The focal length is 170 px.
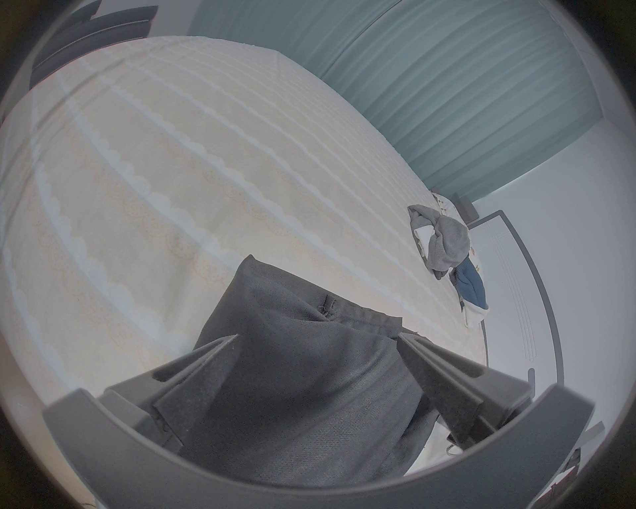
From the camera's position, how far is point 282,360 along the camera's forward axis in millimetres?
110

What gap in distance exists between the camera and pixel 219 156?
0.549 feet

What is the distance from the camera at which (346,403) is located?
118mm

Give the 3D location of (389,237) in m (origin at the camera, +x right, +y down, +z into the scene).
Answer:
(0.147, -0.034, 0.331)

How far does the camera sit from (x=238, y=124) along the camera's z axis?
0.672 feet

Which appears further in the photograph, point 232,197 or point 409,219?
point 409,219

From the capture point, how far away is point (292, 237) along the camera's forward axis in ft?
0.616

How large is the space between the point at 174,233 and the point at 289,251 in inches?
4.32

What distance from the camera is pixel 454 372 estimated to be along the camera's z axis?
0.046m

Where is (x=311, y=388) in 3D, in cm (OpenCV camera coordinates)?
(-0.4, 10.2, 11.0)

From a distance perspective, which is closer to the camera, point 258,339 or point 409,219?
point 258,339

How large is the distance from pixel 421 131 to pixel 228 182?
149.0 centimetres

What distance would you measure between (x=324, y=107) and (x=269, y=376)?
2.284ft

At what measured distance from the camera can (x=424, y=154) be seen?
1128 mm

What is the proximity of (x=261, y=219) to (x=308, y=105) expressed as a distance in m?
0.445

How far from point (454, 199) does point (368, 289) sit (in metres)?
1.777

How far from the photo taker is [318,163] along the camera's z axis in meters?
0.282

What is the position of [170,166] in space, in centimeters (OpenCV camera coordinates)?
(-14.7, -8.9, 12.7)

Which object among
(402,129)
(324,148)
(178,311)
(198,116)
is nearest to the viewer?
(178,311)

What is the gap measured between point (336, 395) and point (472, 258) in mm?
994

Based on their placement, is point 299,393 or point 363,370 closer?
point 299,393

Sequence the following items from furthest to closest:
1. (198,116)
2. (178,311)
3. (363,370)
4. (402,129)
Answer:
(402,129) > (198,116) > (363,370) > (178,311)

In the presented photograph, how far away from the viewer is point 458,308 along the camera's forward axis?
50.2 cm
